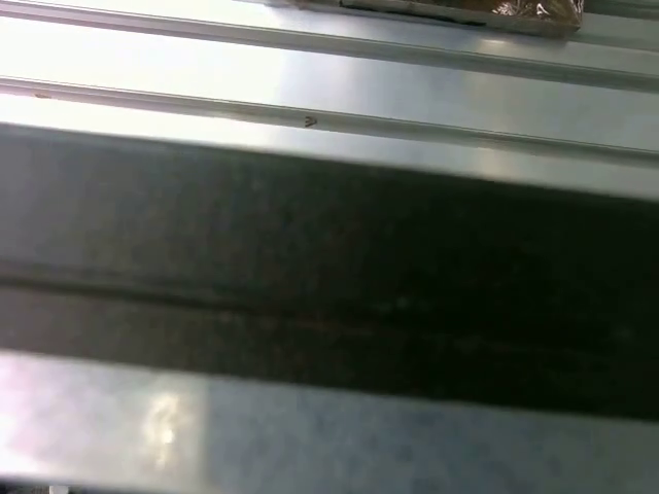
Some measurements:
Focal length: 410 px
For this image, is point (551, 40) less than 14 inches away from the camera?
yes
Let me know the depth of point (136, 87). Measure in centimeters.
That's 20.1 centimeters.
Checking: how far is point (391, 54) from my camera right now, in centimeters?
I'd say 20.5 centimeters.
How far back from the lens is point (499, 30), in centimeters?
Approximately 20.6 centimeters.
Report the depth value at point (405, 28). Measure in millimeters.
Depth: 205 millimeters.
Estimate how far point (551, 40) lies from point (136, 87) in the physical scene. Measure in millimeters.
About 211 millimeters, straight-line.
